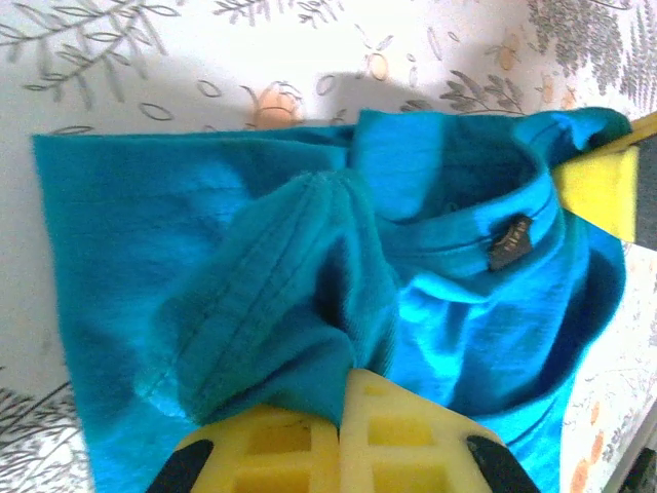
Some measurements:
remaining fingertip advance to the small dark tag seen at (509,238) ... 5.1 cm
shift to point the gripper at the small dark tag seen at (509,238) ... 5.7 cm right, then 1.7 cm up
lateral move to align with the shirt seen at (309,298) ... 0.6 cm left
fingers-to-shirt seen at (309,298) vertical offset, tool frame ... 2.6 cm up
